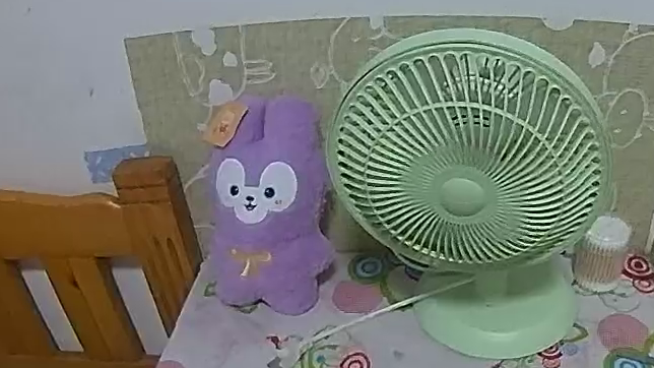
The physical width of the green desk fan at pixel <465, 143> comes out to 21.8cm.
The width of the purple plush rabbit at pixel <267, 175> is 11.5cm.
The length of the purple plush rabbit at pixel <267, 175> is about 22.2cm.
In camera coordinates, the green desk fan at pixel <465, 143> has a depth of 42.3cm.
